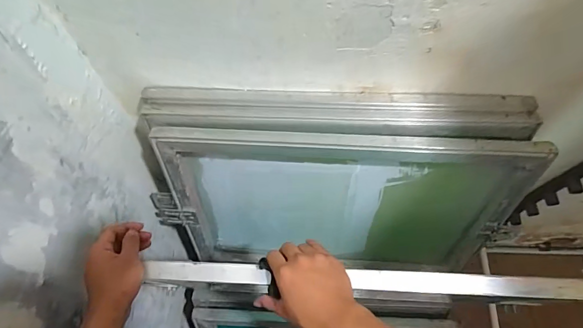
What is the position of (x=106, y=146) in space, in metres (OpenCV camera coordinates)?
(-0.326, -0.031, 0.599)

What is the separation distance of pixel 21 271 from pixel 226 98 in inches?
14.70

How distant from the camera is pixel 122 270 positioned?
446 mm

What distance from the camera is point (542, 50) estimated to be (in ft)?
1.651

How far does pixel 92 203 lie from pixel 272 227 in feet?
1.264

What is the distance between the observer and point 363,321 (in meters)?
0.379

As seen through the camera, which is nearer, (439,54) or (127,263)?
(127,263)

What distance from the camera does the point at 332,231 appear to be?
2.599 feet

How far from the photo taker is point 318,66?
0.545 m

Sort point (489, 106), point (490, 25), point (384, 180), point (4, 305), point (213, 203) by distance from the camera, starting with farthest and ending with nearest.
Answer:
point (213, 203), point (384, 180), point (489, 106), point (490, 25), point (4, 305)

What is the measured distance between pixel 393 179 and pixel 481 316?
0.874 m

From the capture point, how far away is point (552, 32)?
18.79 inches

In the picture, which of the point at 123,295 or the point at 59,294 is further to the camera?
the point at 59,294

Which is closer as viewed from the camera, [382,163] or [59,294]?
[59,294]

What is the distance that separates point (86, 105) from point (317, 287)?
455 mm

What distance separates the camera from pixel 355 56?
0.519 m

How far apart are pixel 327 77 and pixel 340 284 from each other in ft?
1.073

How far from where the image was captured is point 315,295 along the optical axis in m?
0.406

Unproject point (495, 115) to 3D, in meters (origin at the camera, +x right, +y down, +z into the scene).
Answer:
(0.343, -0.082, 0.571)

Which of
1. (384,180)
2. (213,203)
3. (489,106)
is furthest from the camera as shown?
(213,203)

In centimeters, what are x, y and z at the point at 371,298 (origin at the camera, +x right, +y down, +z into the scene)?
(20.3, 33.9, 86.0)

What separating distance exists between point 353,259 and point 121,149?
24.57 inches

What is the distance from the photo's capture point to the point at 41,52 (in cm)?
44.7
